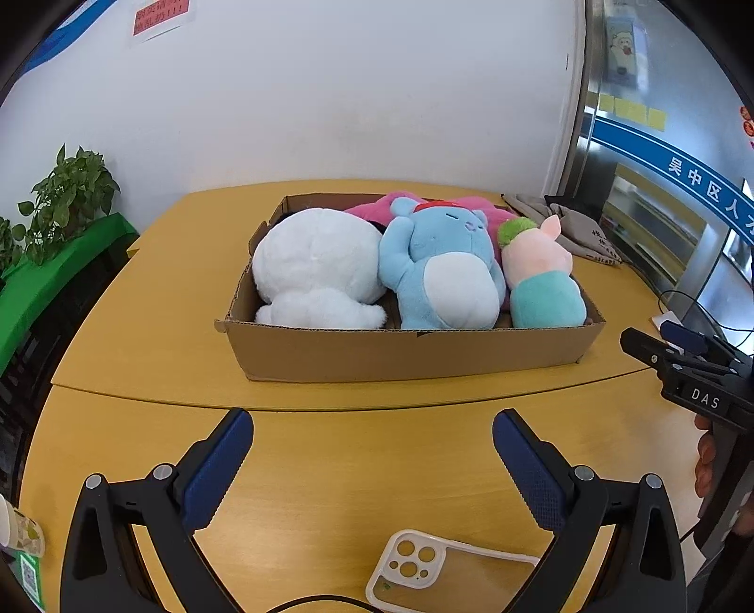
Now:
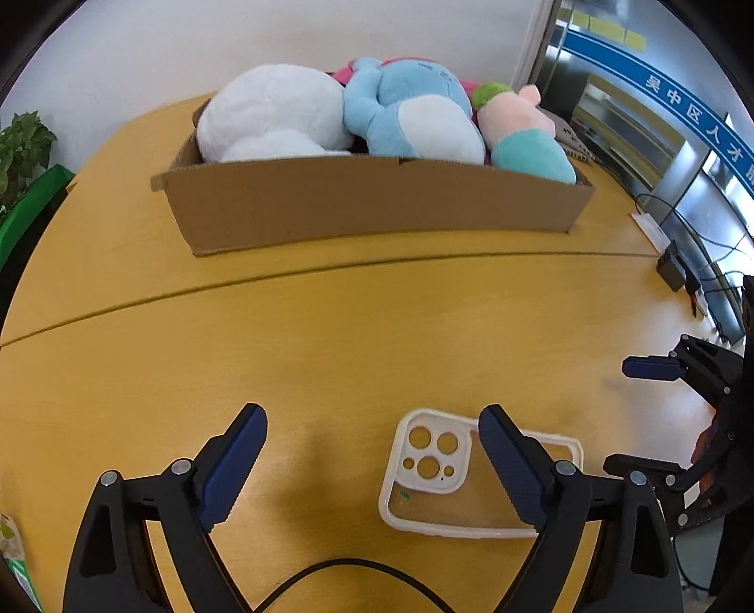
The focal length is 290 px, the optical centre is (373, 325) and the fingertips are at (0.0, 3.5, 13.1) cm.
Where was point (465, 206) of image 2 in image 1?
[476, 358]
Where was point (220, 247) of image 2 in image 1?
[269, 378]
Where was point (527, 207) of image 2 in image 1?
[535, 352]
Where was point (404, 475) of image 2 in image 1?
[389, 572]
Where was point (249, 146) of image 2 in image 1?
[297, 300]
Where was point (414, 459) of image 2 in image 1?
[398, 562]
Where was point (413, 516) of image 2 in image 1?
[392, 600]
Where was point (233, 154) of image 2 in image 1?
[283, 304]
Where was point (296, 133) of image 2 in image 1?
[336, 292]
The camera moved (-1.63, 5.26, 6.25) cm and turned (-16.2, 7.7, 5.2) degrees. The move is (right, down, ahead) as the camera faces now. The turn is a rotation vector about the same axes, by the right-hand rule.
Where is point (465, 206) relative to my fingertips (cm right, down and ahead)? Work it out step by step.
Match in image 1: (476, 358)
Lens distortion: too large to triangulate
Depth by eye ≈ 24.2 cm
Right of the camera ≈ 8.5 cm
Down from the camera ≈ -11.0 cm
From the fingertips = (right, down, depth) - fingertips = (8.5, -11.0, 24.2) - (0.0, 3.5, 13.1) = (8.5, -14.5, 11.1) cm
Between the fingers? no
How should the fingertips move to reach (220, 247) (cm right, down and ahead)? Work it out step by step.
Match in image 1: (269, 378)
Lens distortion: too large to triangulate
Depth by eye ≈ 21.6 cm
Right of the camera ≈ -13.0 cm
Down from the camera ≈ -6.6 cm
From the fingertips = (right, down, depth) - fingertips = (-13.0, -6.6, 21.6) - (0.0, 3.5, 13.1) = (-13.0, -10.1, 8.5) cm
Between the fingers? no
